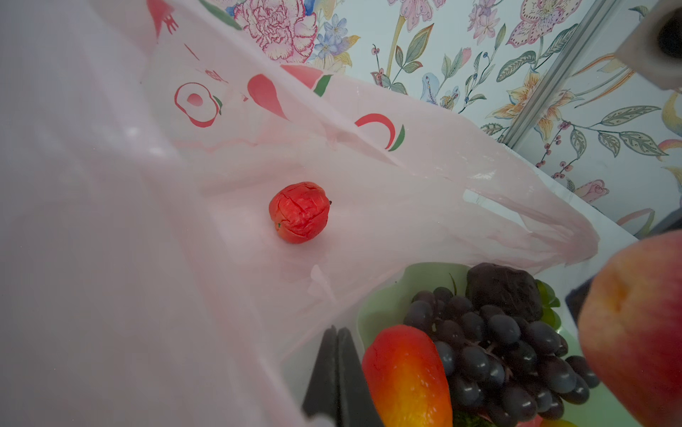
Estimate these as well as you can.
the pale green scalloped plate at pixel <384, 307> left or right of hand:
right
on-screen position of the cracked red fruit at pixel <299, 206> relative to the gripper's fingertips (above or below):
above
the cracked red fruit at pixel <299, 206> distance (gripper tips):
185 mm
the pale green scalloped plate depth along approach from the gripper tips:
83 mm
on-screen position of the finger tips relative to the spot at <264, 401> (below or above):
above
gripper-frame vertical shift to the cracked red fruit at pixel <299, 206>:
31 mm down
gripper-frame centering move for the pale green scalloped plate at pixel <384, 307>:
42 mm right, 73 mm down
